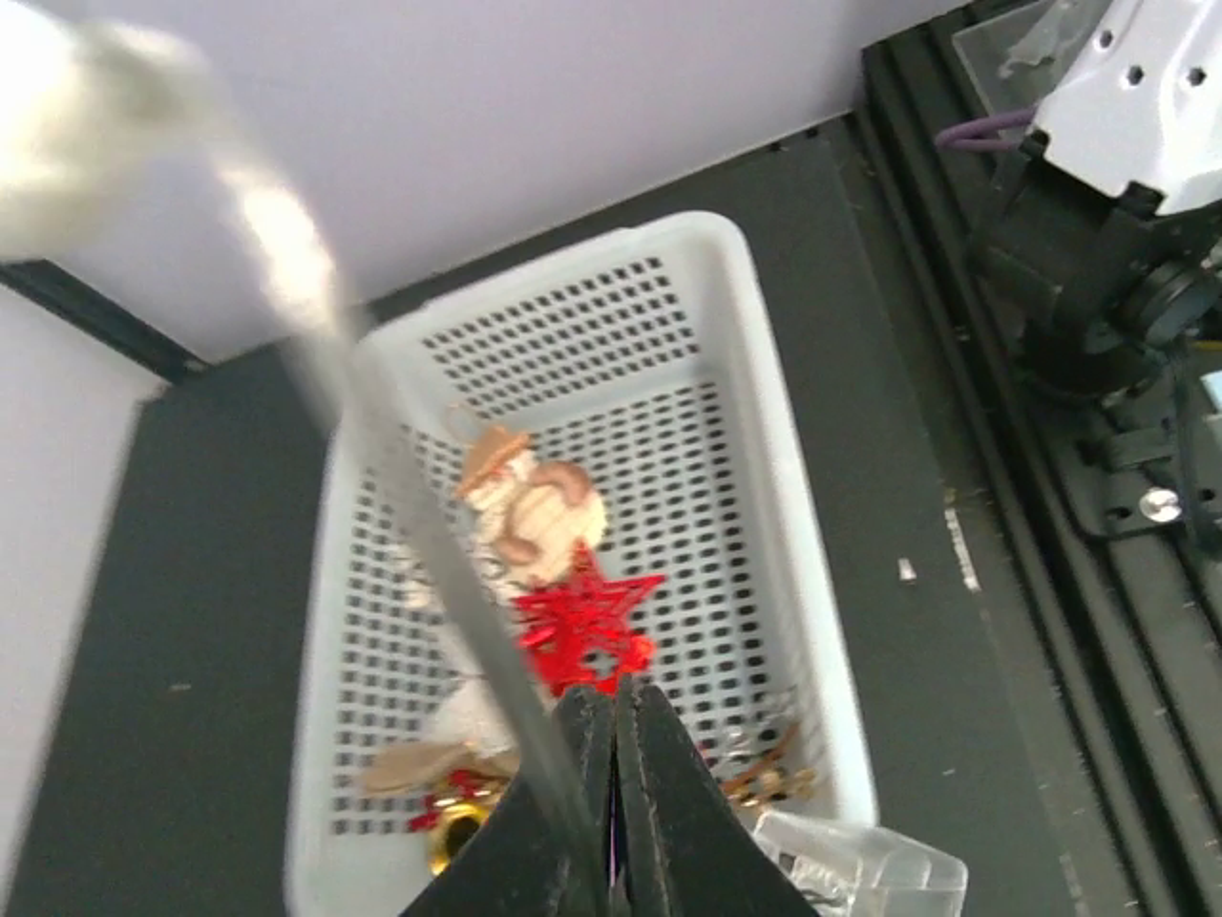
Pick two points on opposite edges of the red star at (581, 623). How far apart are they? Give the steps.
Actual span ≈ 7.1 cm
Edges: (522, 615), (641, 633)
Span in pixels = √((641 - 522)² + (633 - 615)²) = 120 px
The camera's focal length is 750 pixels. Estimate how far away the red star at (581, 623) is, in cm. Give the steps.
Distance = focal length · actual span / span in pixels = 750 · 7.1 / 120 = 44.4 cm
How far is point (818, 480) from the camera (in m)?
0.44
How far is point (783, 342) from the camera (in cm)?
48.7
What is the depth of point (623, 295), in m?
0.45
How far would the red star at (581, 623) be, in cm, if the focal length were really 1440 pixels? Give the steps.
Distance = focal length · actual span / span in pixels = 1440 · 7.1 / 120 = 85.2 cm
